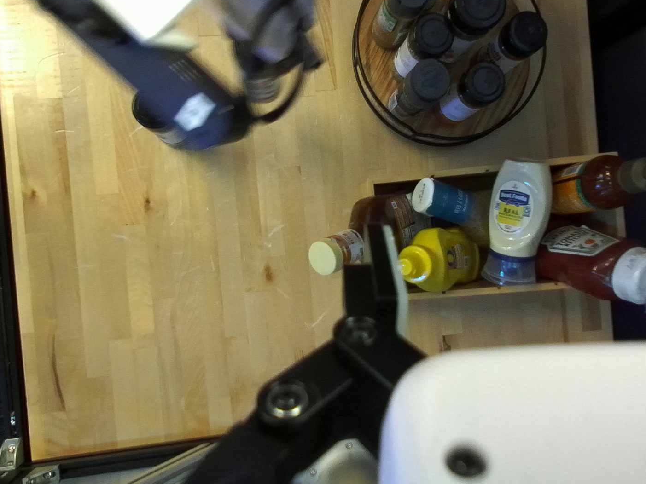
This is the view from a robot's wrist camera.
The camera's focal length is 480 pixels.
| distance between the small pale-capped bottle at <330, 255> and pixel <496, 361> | 14.5 inches. |
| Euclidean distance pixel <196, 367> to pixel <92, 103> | 13.9 inches. |
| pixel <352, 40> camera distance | 23.8 inches. |
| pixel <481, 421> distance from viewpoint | 3.1 inches. |
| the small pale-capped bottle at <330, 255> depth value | 18.0 inches. |
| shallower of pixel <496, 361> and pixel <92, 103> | Pixel <496, 361>. |
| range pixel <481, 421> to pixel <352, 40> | 23.6 inches. |
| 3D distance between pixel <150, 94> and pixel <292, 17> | 4.2 inches. |
